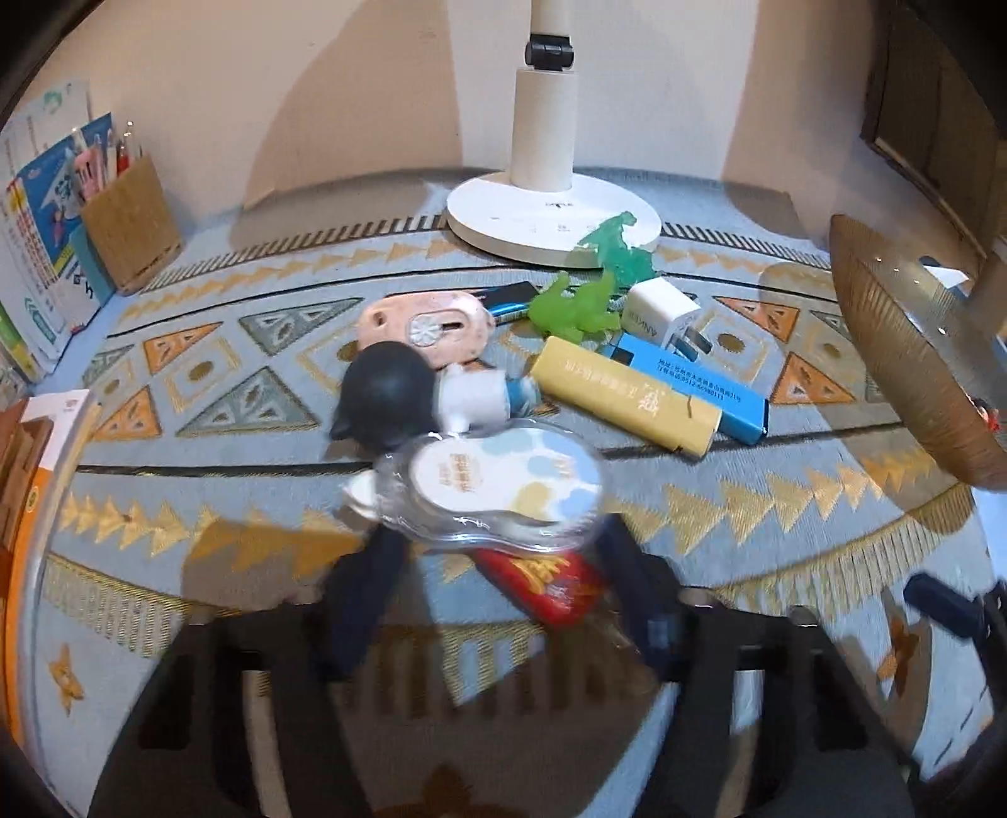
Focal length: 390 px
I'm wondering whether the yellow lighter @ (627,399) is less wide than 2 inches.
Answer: Yes.
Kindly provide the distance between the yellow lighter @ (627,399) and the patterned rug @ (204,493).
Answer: 7.0 inches.
